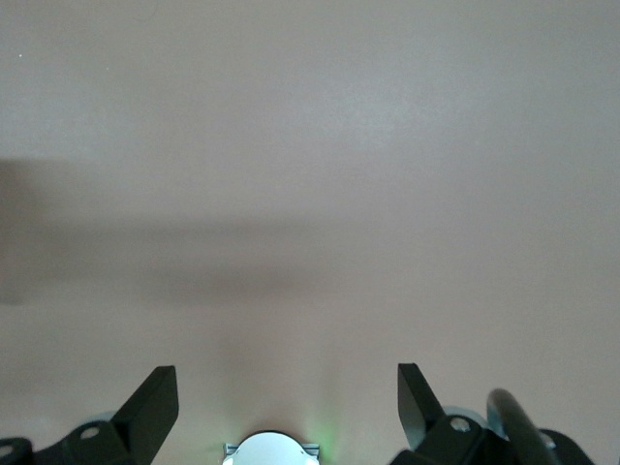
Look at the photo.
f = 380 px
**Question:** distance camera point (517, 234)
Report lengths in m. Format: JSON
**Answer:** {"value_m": 0.638}

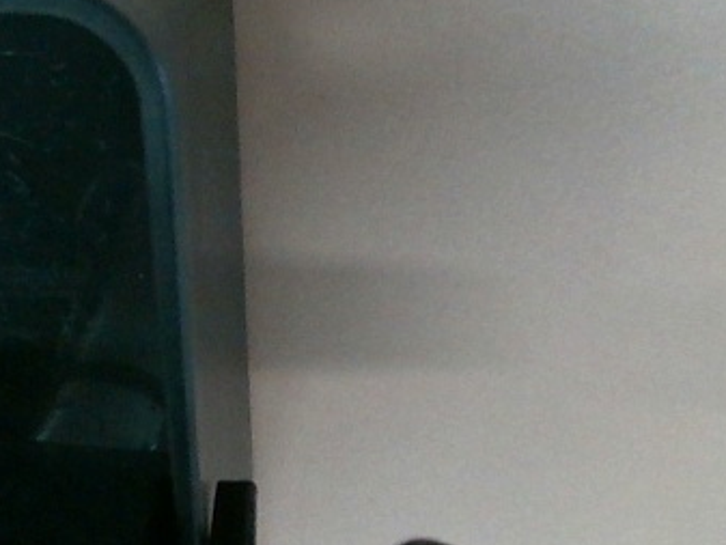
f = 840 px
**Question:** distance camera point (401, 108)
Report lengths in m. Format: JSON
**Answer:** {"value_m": 0.192}

